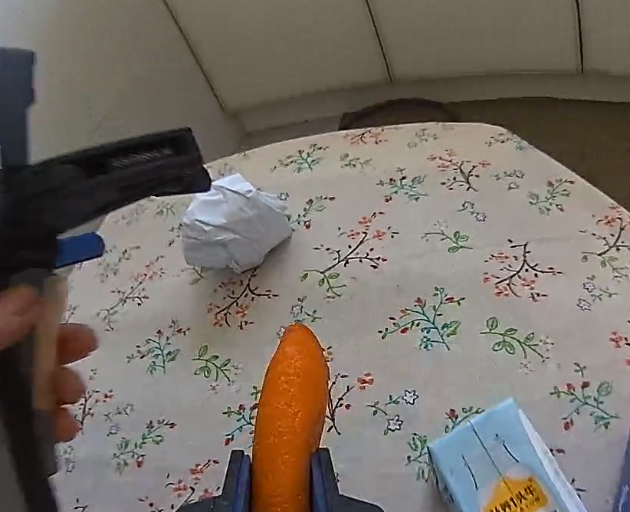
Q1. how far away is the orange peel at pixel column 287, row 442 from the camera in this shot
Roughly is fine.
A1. Depth: 109 mm.

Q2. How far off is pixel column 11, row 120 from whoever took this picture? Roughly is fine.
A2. It's about 157 mm away.

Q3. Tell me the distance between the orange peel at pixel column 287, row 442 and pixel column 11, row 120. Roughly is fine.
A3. Just about 162 mm.

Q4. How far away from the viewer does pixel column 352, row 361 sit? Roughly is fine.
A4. The depth is 286 mm.

